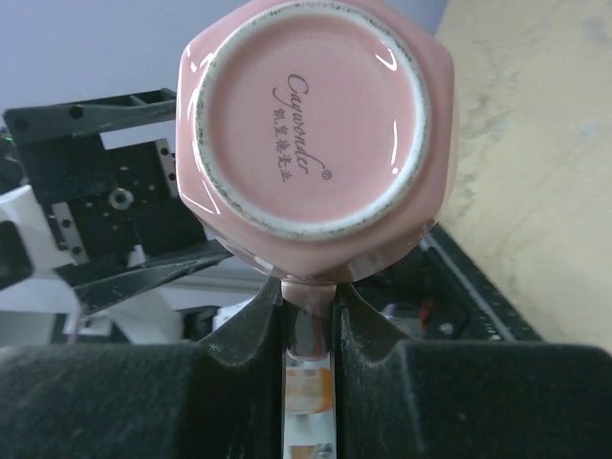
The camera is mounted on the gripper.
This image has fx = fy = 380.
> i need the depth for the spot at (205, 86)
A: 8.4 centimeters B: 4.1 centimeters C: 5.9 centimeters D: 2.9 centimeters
A: 8.4 centimeters
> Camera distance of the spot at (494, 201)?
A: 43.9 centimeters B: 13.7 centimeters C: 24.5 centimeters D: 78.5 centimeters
A: 43.9 centimeters
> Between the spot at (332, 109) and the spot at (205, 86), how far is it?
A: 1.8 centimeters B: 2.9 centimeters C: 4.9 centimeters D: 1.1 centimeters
B: 2.9 centimeters
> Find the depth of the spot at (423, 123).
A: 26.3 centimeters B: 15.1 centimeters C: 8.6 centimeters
C: 8.6 centimeters
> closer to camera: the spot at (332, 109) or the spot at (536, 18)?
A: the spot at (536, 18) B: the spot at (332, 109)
B: the spot at (332, 109)
